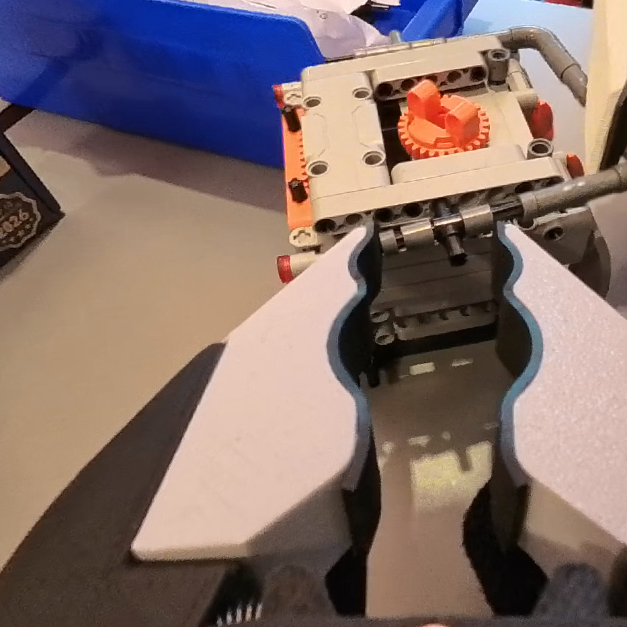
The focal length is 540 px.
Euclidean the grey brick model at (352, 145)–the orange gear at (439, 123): 0.032 metres
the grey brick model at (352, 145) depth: 0.163 metres
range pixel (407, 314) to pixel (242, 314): 0.114 metres
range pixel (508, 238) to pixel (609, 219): 0.176 metres
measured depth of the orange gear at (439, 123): 0.169 metres
